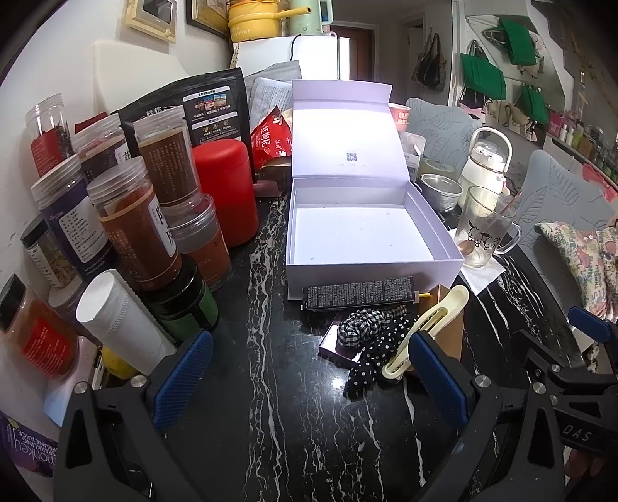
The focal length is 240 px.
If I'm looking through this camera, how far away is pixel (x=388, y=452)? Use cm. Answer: 15.5 cm
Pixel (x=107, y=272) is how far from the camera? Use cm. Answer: 14.8 cm
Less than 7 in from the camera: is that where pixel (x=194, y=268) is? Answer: nope
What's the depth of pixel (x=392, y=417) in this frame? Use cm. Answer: 18.0 cm
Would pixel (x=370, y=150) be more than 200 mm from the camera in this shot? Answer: yep
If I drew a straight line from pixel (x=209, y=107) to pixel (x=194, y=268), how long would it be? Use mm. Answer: 287 mm
